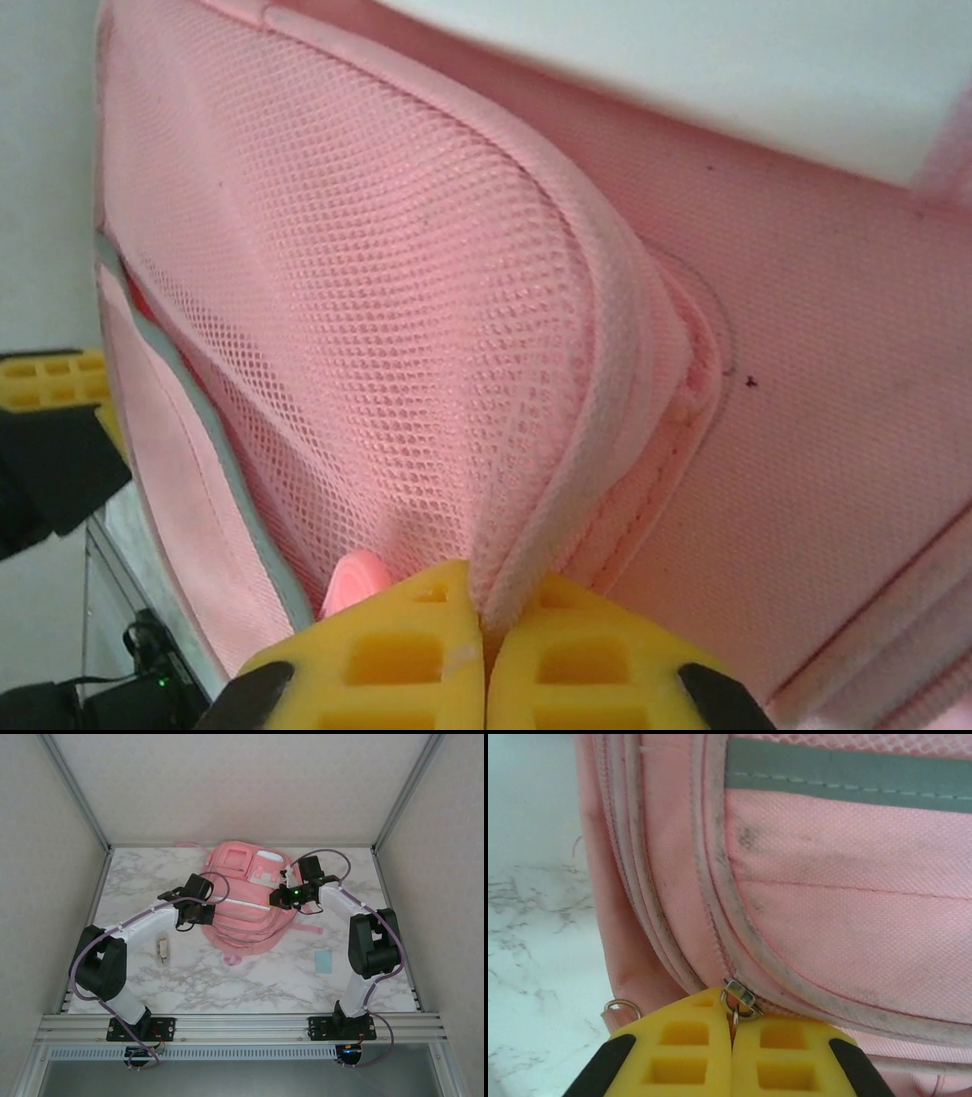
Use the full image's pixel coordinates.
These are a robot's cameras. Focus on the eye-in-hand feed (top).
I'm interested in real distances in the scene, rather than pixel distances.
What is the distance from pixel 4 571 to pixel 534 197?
0.850 meters

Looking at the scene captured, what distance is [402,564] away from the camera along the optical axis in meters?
0.102

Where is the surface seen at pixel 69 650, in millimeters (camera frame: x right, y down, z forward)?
(-525, 353, 748)

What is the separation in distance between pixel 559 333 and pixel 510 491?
22 millimetres

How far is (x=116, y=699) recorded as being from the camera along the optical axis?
0.480 meters

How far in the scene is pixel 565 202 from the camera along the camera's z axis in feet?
0.265

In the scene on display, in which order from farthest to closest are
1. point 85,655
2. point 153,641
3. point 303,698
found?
point 85,655
point 153,641
point 303,698

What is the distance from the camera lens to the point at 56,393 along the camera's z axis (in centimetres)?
22.9

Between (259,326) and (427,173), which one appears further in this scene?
(259,326)

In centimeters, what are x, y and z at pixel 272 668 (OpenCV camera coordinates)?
(-2.3, 3.2, 6.3)

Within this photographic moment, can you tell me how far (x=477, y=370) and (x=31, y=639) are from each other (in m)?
0.893

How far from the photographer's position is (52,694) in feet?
1.484

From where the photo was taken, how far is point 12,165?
567mm

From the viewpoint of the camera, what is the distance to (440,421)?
93 mm

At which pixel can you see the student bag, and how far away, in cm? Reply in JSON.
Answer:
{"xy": [456, 305], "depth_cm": 9.0}

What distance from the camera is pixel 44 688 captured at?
45.3cm

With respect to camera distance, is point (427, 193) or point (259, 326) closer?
point (427, 193)

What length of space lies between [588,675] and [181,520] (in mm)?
153
